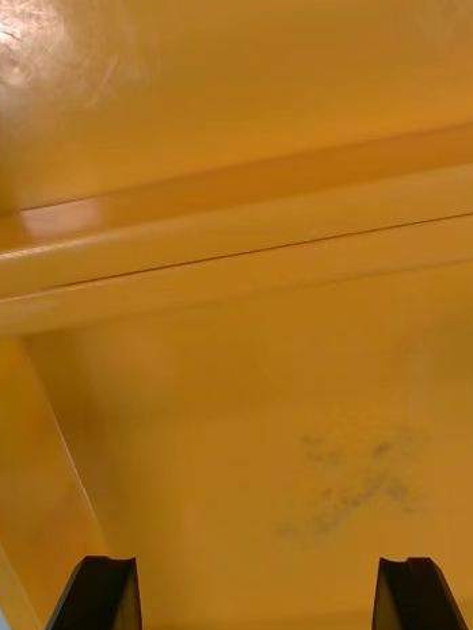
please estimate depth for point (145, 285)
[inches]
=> About 6.9 inches.
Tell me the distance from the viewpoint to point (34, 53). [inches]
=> About 8.3 inches.
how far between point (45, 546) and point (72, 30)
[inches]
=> About 8.9 inches.
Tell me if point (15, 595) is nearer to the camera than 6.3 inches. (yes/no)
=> No.
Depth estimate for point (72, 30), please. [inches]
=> About 8.1 inches.
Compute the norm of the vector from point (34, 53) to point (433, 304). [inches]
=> About 7.7 inches.
